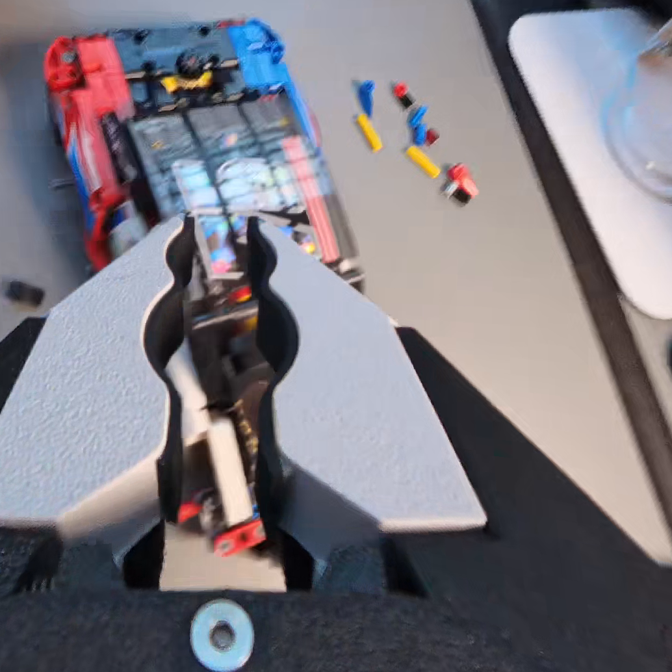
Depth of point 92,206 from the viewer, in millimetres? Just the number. 196
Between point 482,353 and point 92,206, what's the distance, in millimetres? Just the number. 222
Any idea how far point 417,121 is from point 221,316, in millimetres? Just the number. 209
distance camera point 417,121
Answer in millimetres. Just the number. 325
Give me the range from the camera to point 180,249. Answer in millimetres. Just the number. 115
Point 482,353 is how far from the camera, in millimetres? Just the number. 317
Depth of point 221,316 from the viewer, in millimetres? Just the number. 184
